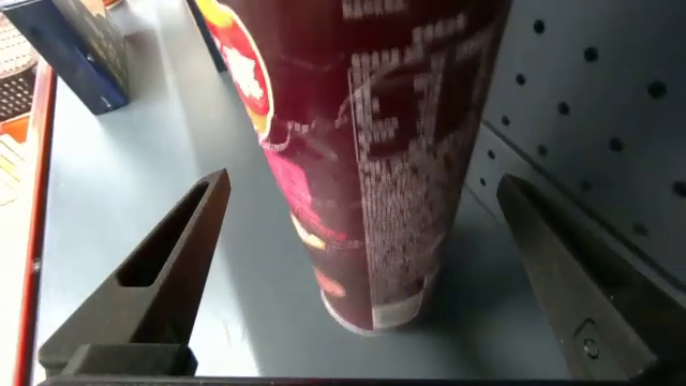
Quick check: how far is the point at (135, 299) from the can at (374, 150)?
A) 61 mm
B) 129 mm

A)

How far back from the can at (374, 150) is the point at (120, 123) along the optical axis?
A) 265 mm
B) 62 mm
C) 30 mm
D) 128 mm

A)

How far apart, point to point, are the point at (120, 123) and the point at (387, 311)?
A) 152 mm
B) 335 mm

B)

dist the point at (572, 137) to the point at (366, 241)?
A) 117 mm
B) 70 mm

A)

Estimate how far from the lens the point at (36, 184) is.
A) 472 mm
B) 300 mm
C) 745 mm

B)

Which is more close to camera, the point at (135, 299) or the point at (572, 137)?
A) the point at (572, 137)
B) the point at (135, 299)

B)

How far does the camera sit from the point at (387, 311)?
A) 735 mm
B) 336 mm
C) 70 mm
D) 154 mm

D)

